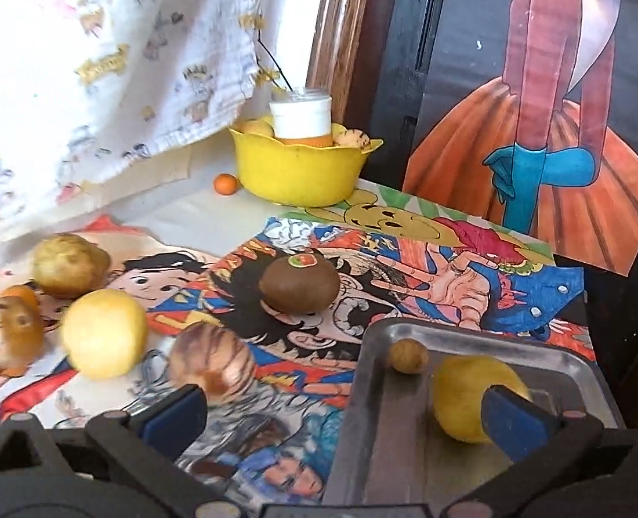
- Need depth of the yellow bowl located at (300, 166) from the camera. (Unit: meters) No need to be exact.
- 0.54 m
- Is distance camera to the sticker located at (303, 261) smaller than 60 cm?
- Yes
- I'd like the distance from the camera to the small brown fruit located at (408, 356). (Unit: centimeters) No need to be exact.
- 30 cm
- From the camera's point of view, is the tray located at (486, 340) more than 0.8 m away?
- No
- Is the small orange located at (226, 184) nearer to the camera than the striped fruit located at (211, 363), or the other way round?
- The striped fruit
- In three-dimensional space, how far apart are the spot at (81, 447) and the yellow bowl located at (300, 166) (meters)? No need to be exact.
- 0.49 m
